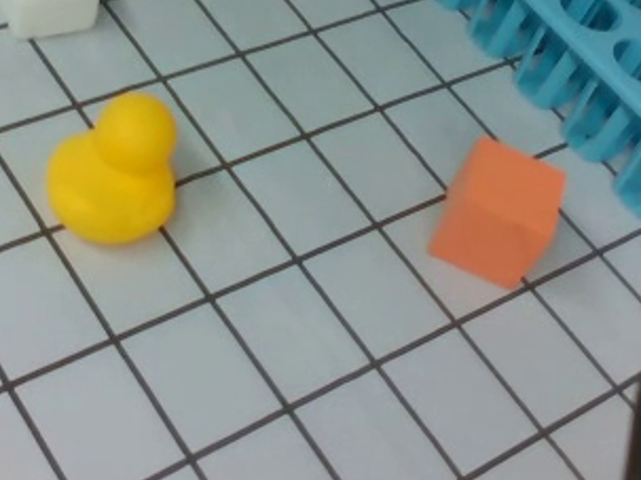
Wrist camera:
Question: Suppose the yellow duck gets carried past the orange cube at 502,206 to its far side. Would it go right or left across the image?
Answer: right

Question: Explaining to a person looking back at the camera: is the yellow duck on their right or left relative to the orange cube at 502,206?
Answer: right

